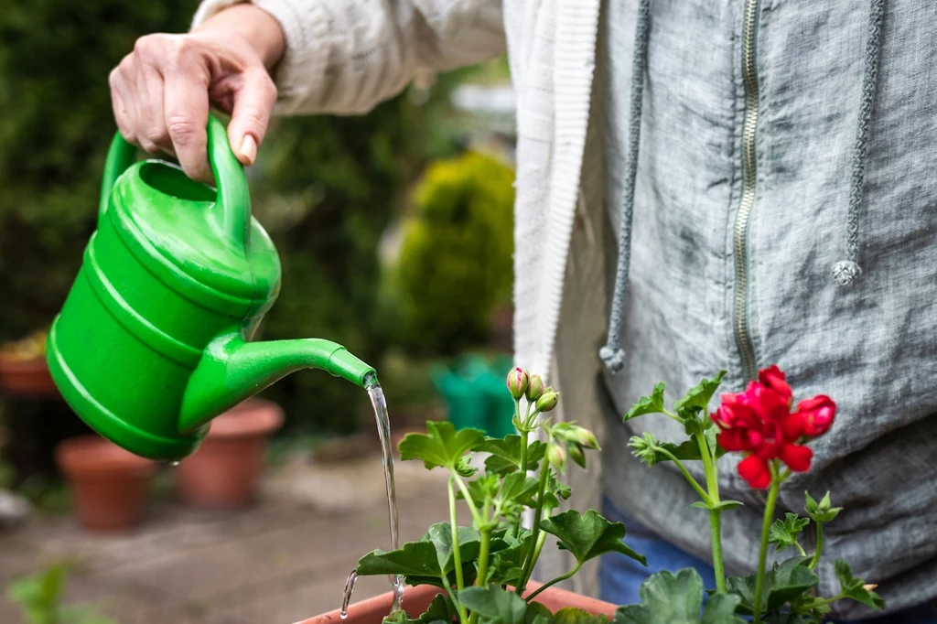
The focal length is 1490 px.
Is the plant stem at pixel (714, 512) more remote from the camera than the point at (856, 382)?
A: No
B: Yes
A

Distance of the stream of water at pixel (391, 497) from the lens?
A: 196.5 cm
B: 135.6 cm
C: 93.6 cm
C

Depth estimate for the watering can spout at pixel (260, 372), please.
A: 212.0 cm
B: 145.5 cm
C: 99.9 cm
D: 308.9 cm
C

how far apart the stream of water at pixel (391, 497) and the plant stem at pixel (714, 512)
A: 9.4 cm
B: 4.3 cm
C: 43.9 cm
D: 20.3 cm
D

